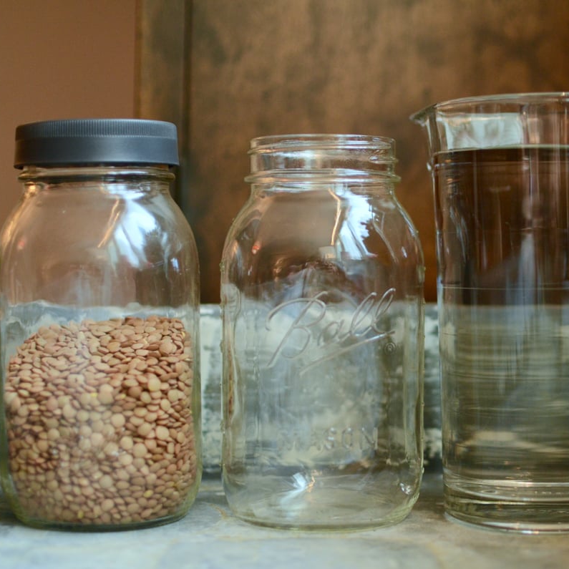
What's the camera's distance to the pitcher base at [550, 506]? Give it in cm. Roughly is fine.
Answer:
That's 67 centimeters.
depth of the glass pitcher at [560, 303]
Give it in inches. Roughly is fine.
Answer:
I'd say 26 inches.
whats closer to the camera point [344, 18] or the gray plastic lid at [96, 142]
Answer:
The gray plastic lid at [96, 142] sits closer.
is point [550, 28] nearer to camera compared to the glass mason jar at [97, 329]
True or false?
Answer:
False.
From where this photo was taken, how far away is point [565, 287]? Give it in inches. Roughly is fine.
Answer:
I'd say 26 inches.
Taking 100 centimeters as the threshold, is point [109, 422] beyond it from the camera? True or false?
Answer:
False.
